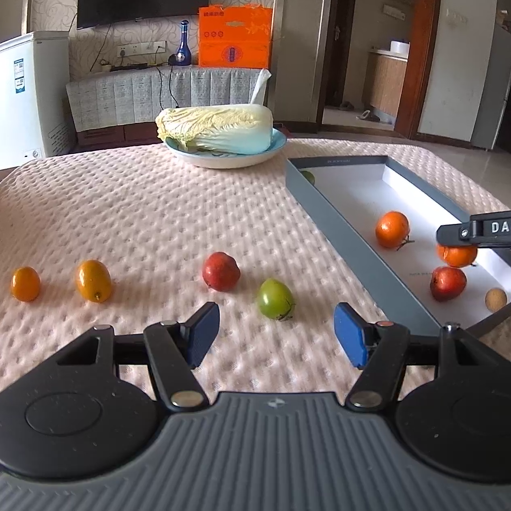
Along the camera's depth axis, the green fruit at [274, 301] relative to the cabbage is closer.
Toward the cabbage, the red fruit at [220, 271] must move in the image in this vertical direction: up.
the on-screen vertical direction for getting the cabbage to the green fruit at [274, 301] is down
